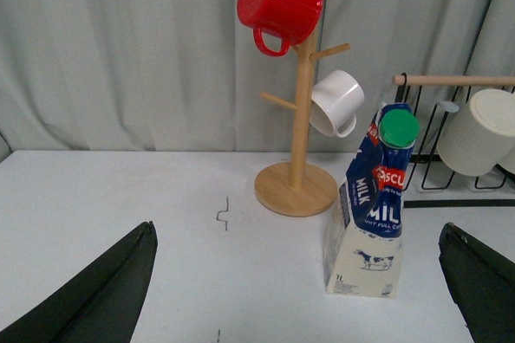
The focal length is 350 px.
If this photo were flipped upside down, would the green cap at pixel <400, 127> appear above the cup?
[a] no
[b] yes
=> [b]
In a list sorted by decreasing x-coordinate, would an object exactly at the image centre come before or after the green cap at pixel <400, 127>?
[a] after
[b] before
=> [a]
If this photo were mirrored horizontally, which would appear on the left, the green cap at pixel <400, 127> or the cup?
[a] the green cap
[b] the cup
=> [a]
